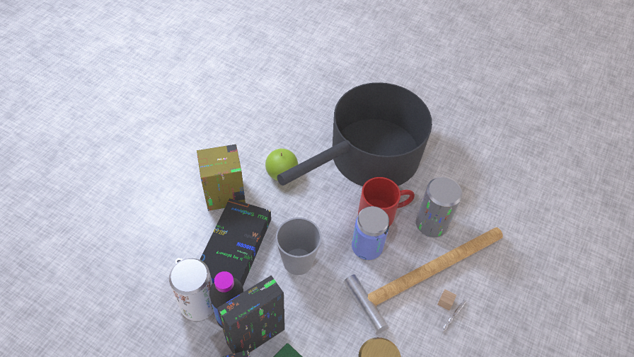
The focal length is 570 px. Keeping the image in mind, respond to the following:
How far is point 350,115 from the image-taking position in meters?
1.264

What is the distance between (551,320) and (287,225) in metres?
0.512

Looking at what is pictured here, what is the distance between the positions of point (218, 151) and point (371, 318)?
1.381 feet

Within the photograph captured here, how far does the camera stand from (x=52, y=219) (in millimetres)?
1122

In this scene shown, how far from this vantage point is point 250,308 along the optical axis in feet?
2.831

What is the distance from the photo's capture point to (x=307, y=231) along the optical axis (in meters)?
1.054

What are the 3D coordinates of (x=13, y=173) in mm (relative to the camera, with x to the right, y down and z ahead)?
(-630, -11, 1182)

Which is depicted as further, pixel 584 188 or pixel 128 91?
pixel 128 91

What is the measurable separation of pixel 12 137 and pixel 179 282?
0.596 metres

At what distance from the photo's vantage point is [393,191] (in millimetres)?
1122

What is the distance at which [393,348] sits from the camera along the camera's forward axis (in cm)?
87.4

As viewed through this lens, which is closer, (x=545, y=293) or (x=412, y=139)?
(x=545, y=293)

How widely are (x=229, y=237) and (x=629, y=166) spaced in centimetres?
88.2

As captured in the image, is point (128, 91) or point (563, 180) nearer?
point (563, 180)

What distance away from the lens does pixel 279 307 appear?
3.001ft

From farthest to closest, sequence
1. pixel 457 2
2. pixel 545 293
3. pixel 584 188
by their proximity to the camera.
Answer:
pixel 457 2 > pixel 584 188 > pixel 545 293

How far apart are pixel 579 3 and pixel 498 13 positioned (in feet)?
0.794

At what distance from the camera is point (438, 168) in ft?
4.037

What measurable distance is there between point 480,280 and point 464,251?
6.1 cm

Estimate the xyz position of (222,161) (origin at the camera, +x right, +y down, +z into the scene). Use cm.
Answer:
(-17.9, -3.3, 107.6)

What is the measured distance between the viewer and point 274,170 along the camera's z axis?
1.152 meters

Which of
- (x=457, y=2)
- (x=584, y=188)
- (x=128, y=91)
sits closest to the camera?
(x=584, y=188)

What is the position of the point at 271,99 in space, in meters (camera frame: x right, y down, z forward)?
(-0.106, -0.184, 1.328)
